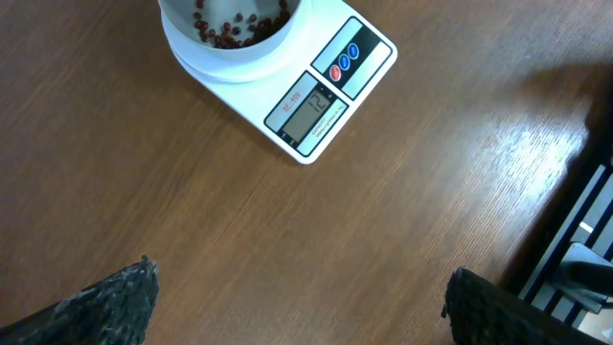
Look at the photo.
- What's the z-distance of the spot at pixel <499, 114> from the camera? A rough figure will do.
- 32 cm.
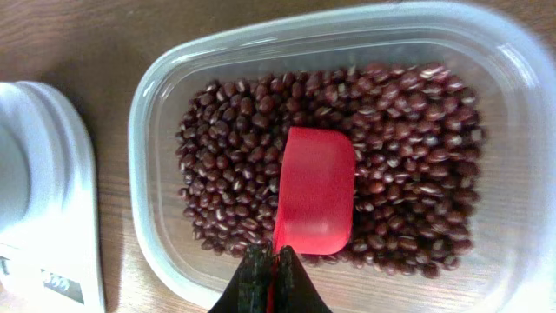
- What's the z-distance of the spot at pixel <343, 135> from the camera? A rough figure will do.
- 12 cm.
